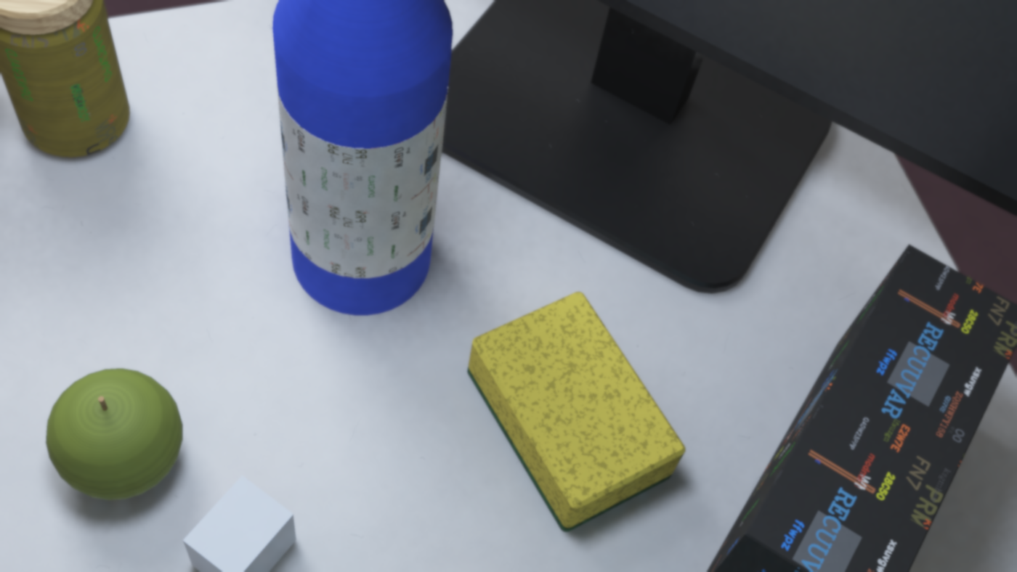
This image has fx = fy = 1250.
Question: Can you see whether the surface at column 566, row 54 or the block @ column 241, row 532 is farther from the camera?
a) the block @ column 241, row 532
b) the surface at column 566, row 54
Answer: b)

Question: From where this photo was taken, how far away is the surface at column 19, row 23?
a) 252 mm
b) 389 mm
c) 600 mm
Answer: c)

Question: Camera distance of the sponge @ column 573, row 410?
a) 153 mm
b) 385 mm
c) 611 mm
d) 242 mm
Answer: c)

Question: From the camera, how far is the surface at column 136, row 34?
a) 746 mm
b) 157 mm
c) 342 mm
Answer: a)

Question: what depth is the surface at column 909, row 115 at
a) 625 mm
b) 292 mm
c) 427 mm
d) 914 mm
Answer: a)

